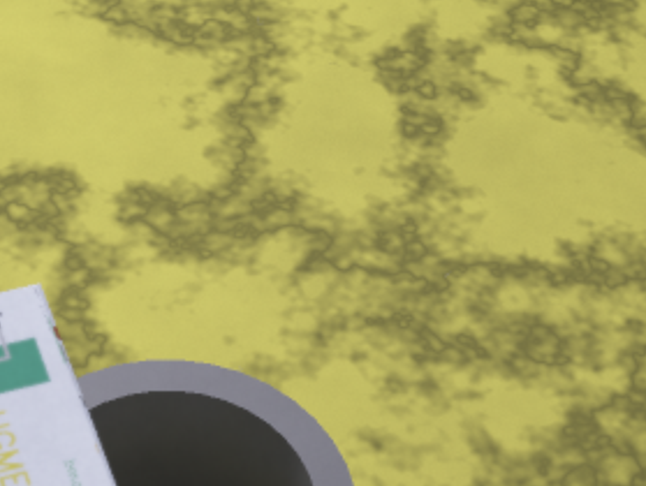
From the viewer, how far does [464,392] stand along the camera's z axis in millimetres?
539

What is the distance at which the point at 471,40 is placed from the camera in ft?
2.126

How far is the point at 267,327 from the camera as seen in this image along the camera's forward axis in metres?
0.548

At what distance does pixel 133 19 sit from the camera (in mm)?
638

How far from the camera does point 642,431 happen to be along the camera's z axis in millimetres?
536

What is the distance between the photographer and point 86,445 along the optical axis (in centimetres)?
27.8

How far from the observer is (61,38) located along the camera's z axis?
0.628 m

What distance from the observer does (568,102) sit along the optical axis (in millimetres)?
630
